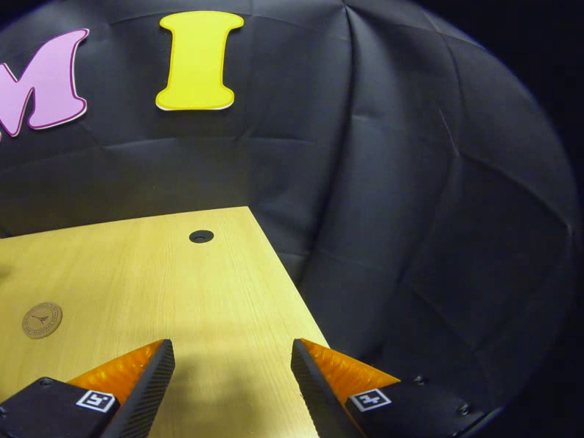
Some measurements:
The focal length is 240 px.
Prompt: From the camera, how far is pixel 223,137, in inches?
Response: It's 19 in away.

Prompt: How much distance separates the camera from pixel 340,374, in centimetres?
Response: It's roughly 9 cm from the lens.

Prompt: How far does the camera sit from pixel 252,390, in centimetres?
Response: Its depth is about 20 cm.

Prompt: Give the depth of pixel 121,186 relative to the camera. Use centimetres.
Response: The camera is 45 cm from pixel 121,186.

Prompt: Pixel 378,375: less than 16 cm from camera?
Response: yep

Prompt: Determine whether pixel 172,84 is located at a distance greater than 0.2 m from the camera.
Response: yep

